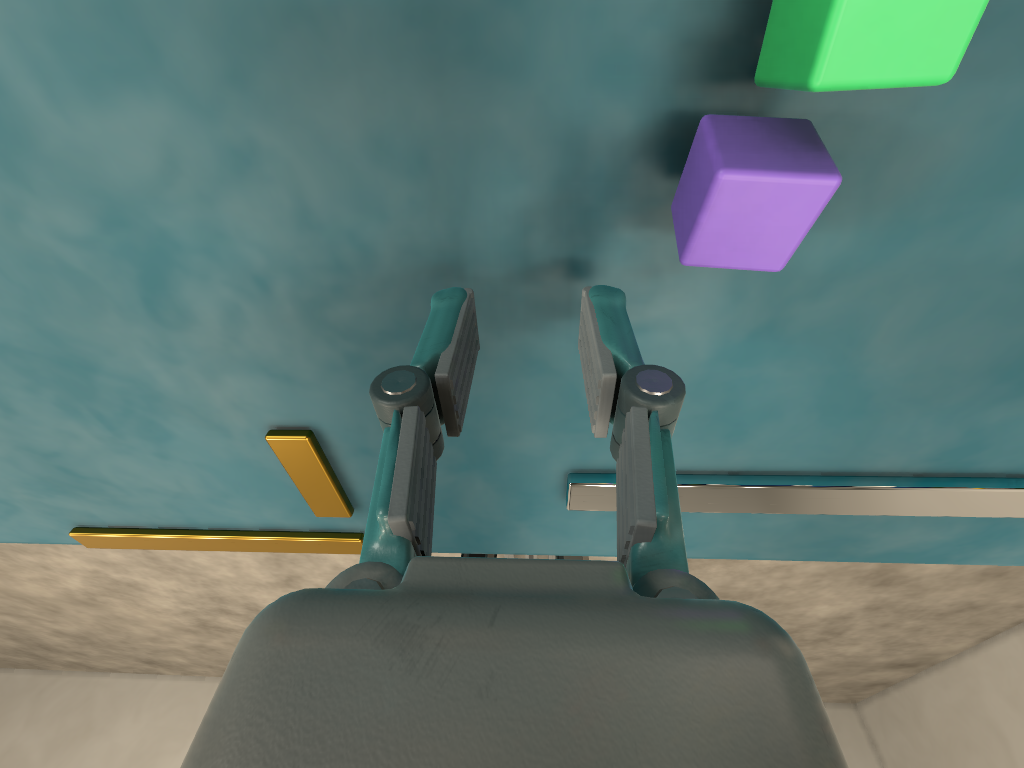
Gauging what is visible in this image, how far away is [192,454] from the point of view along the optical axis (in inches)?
9.85

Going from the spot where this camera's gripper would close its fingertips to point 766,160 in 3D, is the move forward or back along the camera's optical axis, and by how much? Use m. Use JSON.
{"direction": "back", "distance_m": 0.038}

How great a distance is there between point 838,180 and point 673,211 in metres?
0.042

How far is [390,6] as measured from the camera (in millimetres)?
113

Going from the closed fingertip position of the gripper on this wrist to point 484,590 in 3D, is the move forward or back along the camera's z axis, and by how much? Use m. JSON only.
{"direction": "back", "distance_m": 0.077}

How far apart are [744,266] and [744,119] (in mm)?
36

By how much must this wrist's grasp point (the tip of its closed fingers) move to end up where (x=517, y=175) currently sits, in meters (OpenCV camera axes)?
(-0.003, -0.055, 0.004)

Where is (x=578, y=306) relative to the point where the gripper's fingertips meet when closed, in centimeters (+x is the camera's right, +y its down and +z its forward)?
(2.2, -1.8, 3.6)

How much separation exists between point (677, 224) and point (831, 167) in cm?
3.6

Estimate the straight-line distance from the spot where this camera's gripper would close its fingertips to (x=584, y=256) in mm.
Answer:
46

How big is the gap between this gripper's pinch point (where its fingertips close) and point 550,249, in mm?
43

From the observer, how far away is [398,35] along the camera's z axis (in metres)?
0.117

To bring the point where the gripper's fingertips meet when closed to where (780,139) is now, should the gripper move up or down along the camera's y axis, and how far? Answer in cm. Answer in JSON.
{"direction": "up", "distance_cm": 4.6}

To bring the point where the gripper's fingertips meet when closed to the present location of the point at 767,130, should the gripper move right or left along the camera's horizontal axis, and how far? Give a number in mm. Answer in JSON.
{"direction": "right", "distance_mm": 58}

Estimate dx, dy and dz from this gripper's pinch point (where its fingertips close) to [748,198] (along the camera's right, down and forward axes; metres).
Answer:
(0.050, -0.031, -0.036)

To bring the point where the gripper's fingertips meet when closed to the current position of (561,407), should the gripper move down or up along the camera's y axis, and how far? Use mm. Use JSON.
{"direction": "down", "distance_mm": 24}

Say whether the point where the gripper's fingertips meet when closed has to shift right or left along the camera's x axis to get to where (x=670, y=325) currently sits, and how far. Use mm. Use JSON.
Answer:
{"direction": "right", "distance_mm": 60}

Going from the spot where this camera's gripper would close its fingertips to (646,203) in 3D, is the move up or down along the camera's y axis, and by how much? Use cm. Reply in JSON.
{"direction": "up", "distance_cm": 4.8}

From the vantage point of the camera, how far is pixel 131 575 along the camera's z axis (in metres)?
2.371

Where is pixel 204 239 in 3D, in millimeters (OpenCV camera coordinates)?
(-115, -54, 160)
